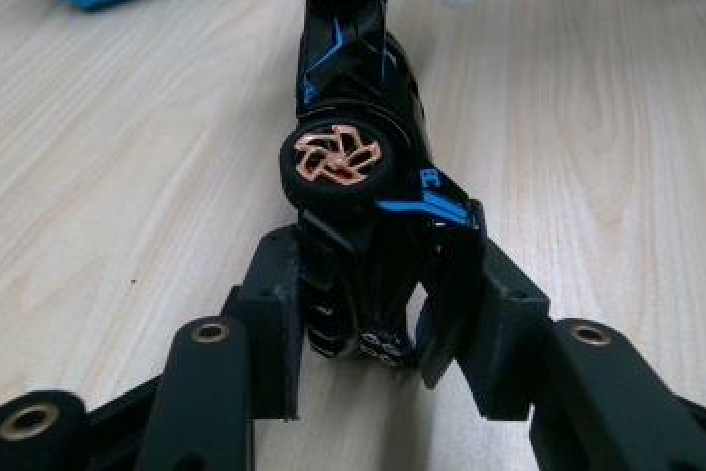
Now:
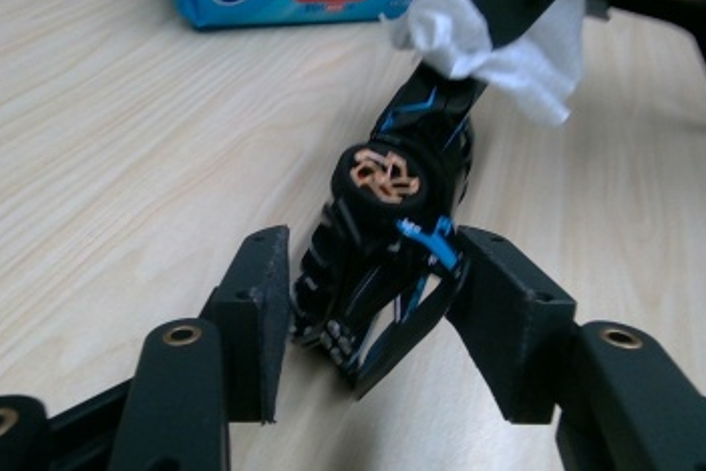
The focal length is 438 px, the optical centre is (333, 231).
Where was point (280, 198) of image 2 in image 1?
[180, 186]
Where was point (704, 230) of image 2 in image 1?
[676, 122]
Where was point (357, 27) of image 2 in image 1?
out of view
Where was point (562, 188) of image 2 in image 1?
[504, 106]
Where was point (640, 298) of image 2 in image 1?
[597, 219]
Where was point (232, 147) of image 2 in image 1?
[127, 137]
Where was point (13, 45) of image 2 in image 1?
out of view
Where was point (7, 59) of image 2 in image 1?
out of view
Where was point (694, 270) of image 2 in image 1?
[663, 173]
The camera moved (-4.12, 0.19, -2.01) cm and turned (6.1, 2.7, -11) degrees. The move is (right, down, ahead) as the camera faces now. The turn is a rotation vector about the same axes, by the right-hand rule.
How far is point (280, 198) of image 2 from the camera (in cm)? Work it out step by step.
Same point in image 1: (180, 186)
Lens distortion: small
Corrected for the turn = (180, 186) rotated by (-6.1, -2.7, 11) degrees = (165, 202)
Shift in x = 165 - 280 = -115 px
Pixels from centre = 165 - 333 = -168 px
Depth = (focal length * move right - pixels from centre * move ahead) / shift = (438 * (-4.12) - (-168) * (-2.01)) / (-115) = (-1804.56 - 337.68) / (-115) = -2142.24 / (-115) = 18.6 cm
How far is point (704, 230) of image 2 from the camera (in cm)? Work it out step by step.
Same point in image 1: (676, 122)
Lens distortion: small
Corrected for the turn = (676, 122) rotated by (-6.1, -2.7, 11) degrees = (649, 235)
Shift in x = 649 - 704 = -55 px
Pixels from centre = 649 - 333 = 316 px
Depth = (focal length * move right - pixels from centre * move ahead) / shift = (438 * (-4.12) - 316 * (-2.01)) / (-55) = (-1804.56 - (-635.16)) / (-55) = -1169.4 / (-55) = 21.3 cm
